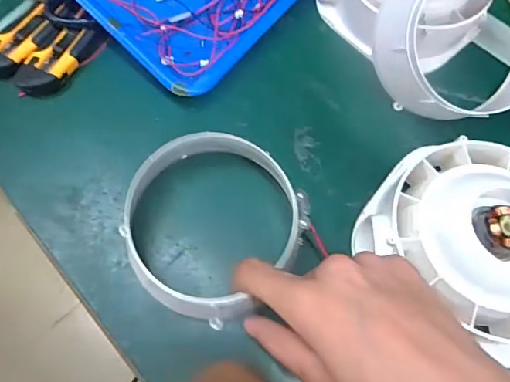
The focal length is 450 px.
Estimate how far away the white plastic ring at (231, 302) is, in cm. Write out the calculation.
Edge pixels: (268, 154), (148, 293)
Real span: about 12.2 cm
Span in pixels = sqrt((268 - 148)^2 + (293 - 154)^2) = 184 px
Depth = focal length * real span / span in pixels = 450 * 12.2 / 184 = 29.8 cm
